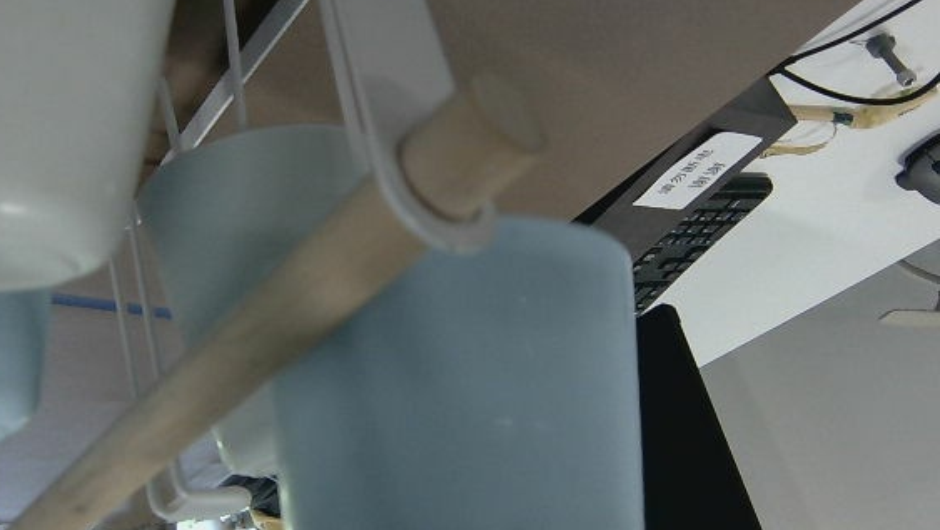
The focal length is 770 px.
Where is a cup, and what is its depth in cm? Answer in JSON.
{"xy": [463, 479], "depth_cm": 11.5}
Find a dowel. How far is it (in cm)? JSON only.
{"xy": [478, 144], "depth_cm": 9.0}
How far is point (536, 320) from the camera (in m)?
0.123
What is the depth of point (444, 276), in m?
0.120
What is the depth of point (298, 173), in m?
0.194
